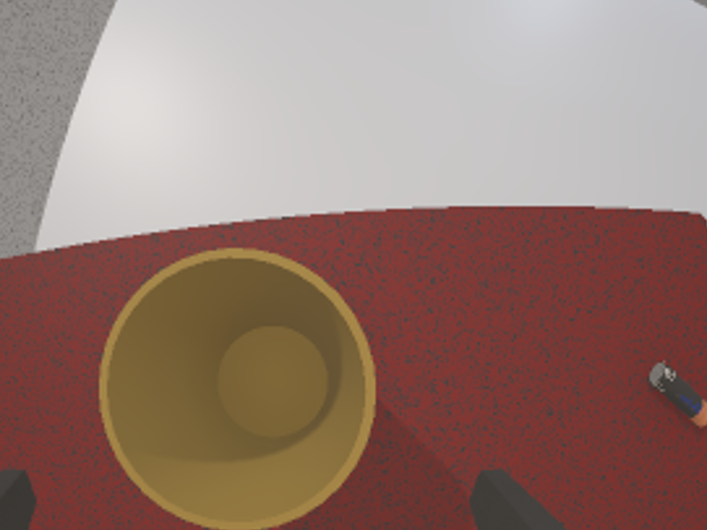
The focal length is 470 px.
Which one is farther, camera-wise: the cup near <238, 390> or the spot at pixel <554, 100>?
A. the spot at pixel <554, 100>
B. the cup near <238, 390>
A. the spot at pixel <554, 100>
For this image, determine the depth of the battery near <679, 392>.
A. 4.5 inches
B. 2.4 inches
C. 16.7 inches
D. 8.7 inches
D. 8.7 inches
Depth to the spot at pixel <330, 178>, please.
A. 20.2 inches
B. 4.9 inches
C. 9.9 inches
C. 9.9 inches
